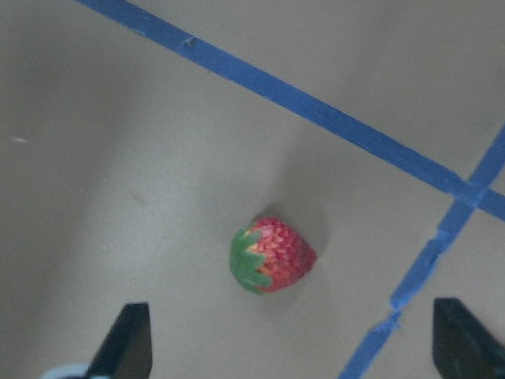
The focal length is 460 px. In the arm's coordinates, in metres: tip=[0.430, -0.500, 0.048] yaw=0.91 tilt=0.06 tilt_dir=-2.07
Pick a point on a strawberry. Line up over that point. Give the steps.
Strawberry: at (270, 257)
Where the gripper would land: (288, 283)
Offset right in the picture ≈ -0.007 m
Offset up in the picture ≈ 0.011 m
Picture right, in the arm's axes = (cos(yaw), sin(yaw)) = (cos(0.91), sin(0.91)) = (0.614, 0.790)
Picture up, in the arm's axes = (-sin(yaw), cos(yaw)) = (-0.790, 0.614)
Move = offset right · picture right + offset up · picture up = -0.007 · (0.614, 0.790) + 0.011 · (-0.790, 0.614) = (-0.013, 0.001) m
New position = tip + move = (0.430, -0.500) + (-0.013, 0.001) = (0.417, -0.499) m
Distance to move = √((-0.013)² + 0.001²) = 0.013 m
Lined up before the move (within 0.02 m)? 0.013 < 0.02, so yes
